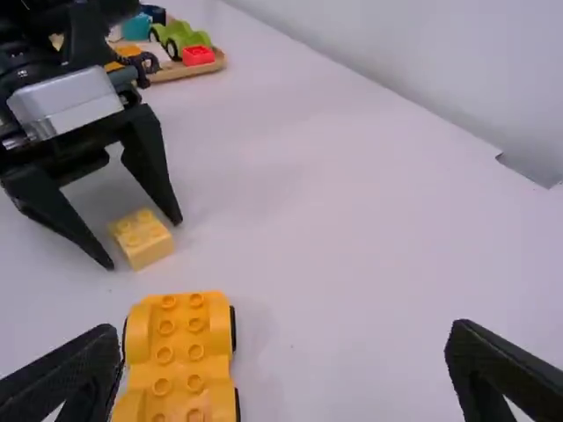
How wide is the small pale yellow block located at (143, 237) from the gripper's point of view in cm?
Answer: I'd put it at 3.2 cm.
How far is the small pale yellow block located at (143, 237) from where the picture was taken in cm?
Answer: Its depth is about 24.0 cm.
